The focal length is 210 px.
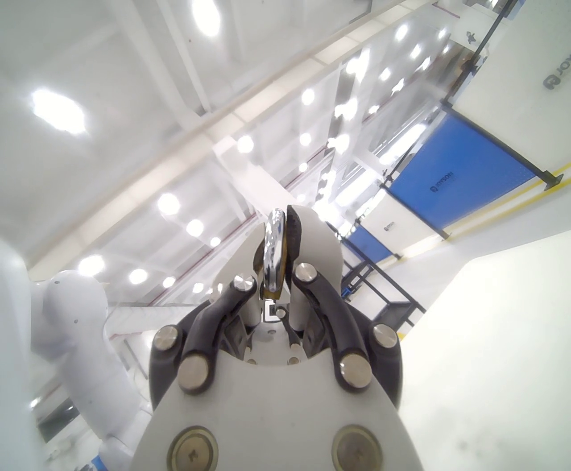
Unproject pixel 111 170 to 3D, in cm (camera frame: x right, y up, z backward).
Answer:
(-172.0, 58.6, -212.2)

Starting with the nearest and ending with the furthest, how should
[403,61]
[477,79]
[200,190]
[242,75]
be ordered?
[477,79] → [242,75] → [200,190] → [403,61]

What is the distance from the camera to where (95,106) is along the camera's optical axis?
1673 mm

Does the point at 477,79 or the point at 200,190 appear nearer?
the point at 477,79

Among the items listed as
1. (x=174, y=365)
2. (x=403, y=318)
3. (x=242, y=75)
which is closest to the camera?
(x=174, y=365)

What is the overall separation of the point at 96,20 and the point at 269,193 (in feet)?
6.220

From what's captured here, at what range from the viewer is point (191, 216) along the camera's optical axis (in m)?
3.308

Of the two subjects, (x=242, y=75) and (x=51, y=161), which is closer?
(x=51, y=161)

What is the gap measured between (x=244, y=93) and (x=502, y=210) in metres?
3.011

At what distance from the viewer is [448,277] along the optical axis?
2.060m

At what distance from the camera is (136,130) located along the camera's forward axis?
2028mm

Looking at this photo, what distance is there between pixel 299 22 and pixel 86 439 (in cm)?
632.2

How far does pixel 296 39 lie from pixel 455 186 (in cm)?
249.8

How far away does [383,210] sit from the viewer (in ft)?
11.771

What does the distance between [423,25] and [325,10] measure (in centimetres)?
191.5

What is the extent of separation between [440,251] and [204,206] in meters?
3.425

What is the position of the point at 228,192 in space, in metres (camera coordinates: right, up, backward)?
(-0.831, 0.561, -3.389)

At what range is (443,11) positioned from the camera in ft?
9.803

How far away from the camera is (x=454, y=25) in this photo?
314.0cm

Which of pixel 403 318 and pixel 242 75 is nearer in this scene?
pixel 403 318

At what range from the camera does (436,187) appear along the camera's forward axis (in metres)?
2.537

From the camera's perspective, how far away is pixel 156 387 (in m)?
0.067

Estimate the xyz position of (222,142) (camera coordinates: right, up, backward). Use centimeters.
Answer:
(-60.9, 88.9, -223.9)
